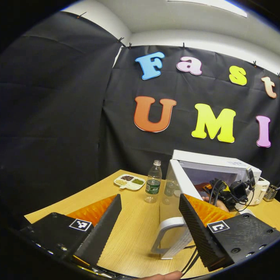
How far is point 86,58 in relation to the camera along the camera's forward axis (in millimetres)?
653

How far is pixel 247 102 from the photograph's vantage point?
26.67 inches

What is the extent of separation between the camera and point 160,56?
87.1 centimetres

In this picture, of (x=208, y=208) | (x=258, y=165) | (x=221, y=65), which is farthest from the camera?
(x=221, y=65)

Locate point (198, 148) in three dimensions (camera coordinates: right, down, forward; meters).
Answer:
(0.403, 0.062, 0.790)

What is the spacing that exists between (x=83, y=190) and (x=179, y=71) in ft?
3.68

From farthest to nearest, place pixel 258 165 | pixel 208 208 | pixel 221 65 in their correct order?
1. pixel 221 65
2. pixel 258 165
3. pixel 208 208

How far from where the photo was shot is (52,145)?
0.62m

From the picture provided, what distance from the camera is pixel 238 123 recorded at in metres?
0.70

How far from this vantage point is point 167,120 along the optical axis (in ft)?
2.77

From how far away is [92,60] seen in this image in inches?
27.32

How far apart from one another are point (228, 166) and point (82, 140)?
2.711 feet

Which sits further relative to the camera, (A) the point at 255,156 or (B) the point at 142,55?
(B) the point at 142,55

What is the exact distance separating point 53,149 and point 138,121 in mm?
618

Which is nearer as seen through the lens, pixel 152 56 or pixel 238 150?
pixel 238 150

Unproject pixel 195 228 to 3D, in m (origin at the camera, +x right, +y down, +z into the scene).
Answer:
(0.044, 0.086, 0.072)

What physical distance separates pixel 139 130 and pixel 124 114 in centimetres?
17.5

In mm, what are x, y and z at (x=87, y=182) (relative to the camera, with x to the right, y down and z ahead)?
(-401, 355, 818)

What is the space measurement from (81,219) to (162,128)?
2.673 ft

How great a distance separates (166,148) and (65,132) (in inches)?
26.69

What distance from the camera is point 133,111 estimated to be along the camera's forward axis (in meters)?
0.89

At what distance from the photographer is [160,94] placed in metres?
0.87
